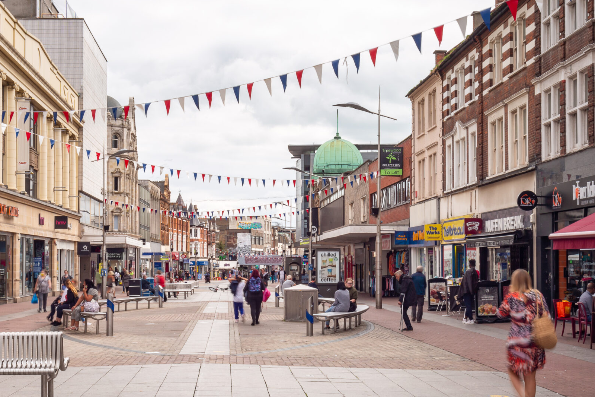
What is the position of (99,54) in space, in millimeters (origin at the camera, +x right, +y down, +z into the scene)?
(-17288, -12563, 66501)

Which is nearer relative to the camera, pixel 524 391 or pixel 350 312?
pixel 524 391

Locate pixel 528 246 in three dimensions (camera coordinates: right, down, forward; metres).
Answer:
(7.45, 1.58, 25.13)

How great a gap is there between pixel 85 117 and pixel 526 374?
54064 mm

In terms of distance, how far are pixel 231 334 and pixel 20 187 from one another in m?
23.9

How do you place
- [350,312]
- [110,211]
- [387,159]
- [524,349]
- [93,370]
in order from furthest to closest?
[110,211] > [387,159] > [350,312] > [93,370] > [524,349]

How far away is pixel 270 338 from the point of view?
58.7ft

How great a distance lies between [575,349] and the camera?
1605 centimetres

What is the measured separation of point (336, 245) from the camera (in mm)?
59221

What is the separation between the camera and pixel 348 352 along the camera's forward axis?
15140 mm

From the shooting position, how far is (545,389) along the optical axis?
1081 centimetres

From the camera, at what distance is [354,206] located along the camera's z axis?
191 feet

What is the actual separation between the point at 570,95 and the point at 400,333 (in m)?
8.77

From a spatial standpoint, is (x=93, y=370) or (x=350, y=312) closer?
(x=93, y=370)

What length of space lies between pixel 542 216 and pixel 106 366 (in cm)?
1607

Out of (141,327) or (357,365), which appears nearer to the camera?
(357,365)

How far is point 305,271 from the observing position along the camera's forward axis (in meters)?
63.2

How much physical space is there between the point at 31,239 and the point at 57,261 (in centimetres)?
674

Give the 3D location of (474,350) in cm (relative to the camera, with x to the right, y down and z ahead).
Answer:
(364, 313, 1582)

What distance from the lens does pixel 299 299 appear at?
78.2 feet

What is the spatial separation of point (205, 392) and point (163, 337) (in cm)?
834

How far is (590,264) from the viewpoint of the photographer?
21109mm

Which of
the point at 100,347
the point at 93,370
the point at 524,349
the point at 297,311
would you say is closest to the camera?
the point at 524,349
